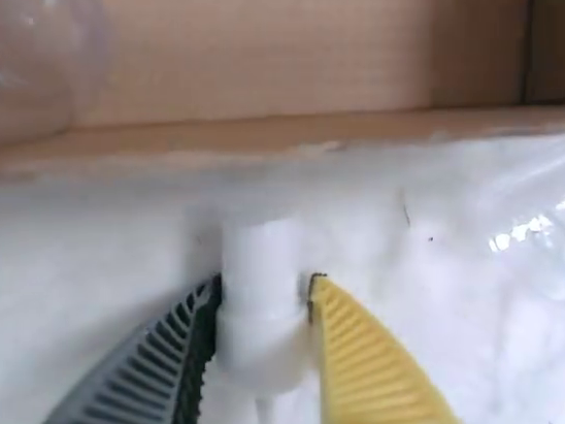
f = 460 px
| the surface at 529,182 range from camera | 149 millimeters |
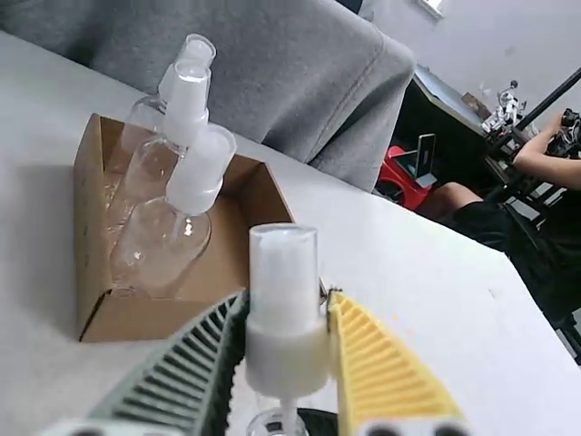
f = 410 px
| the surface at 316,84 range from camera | 457 millimeters |
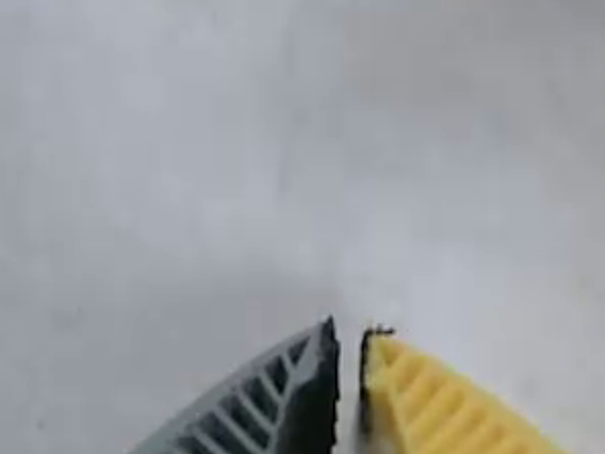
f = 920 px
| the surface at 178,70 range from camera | 159 millimeters |
